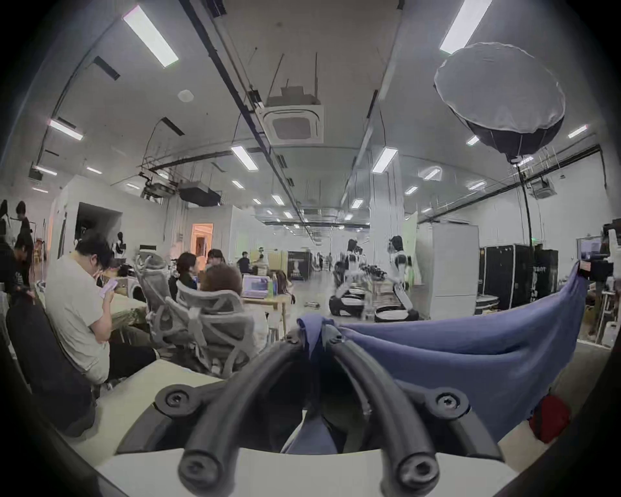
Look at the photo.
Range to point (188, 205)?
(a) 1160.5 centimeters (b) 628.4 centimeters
b

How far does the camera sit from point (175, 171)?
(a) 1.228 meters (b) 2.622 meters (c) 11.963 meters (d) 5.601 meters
d

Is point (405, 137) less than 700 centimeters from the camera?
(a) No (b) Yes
b

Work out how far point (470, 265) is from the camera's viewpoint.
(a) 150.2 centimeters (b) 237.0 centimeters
b

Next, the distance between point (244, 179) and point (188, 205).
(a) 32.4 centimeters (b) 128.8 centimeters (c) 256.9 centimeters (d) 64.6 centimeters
c

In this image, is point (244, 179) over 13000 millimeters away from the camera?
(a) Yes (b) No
b

